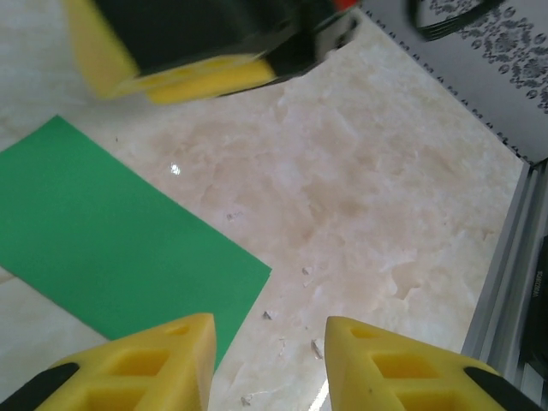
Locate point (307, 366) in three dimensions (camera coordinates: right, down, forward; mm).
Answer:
(27, 108, 229)

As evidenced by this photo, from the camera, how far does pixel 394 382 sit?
0.06 m

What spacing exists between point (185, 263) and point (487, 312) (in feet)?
0.96

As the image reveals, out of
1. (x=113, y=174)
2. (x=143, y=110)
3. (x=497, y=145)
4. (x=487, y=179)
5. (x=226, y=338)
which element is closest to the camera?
(x=226, y=338)

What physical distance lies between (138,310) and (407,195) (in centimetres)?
28.5

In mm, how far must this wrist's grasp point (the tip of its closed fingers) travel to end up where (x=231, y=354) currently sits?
136

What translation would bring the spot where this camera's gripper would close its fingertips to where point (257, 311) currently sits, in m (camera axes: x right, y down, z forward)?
(-0.009, 0.037, 0.140)

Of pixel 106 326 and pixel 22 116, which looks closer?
pixel 106 326

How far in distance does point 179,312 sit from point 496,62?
1.985 ft

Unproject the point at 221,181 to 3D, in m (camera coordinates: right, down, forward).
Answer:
(-0.038, -0.021, 0.273)

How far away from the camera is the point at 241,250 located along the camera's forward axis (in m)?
0.25

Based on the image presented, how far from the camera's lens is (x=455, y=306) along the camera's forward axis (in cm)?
31.0

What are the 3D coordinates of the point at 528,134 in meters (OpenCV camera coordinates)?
(0.438, -0.124, 0.561)

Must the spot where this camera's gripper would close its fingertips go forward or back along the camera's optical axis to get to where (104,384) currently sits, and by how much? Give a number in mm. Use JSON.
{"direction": "back", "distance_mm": 35}

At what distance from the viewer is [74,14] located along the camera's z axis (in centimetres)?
8.4

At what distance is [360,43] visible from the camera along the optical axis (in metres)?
0.48

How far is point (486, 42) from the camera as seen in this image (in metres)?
0.52

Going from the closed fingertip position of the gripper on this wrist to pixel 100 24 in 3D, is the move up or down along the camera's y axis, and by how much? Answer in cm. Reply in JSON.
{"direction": "up", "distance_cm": 8.0}

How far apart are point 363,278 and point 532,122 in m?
0.49

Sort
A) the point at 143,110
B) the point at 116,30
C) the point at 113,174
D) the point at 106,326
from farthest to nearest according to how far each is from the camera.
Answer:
the point at 143,110 → the point at 113,174 → the point at 106,326 → the point at 116,30

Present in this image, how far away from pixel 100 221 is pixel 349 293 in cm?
19.3

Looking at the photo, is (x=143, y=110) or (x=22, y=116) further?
(x=143, y=110)

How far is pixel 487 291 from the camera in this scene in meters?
0.34

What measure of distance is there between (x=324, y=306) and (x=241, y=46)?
0.21 metres

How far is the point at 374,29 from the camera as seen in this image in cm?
52.3

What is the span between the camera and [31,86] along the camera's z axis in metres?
0.25
